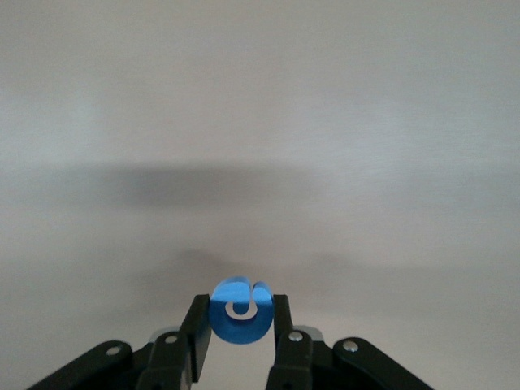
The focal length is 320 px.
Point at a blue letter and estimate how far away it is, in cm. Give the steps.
Location: (240, 310)
Edges: (241, 277), (241, 344)
Size in pixels = 344 - 277 = 67 px
Real size: about 3.2 cm
Depth = focal length * real size / size in pixels = 320 * 3.2 / 67 = 15.3 cm
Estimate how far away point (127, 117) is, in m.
0.22
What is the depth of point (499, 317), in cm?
22.6
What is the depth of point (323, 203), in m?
0.22
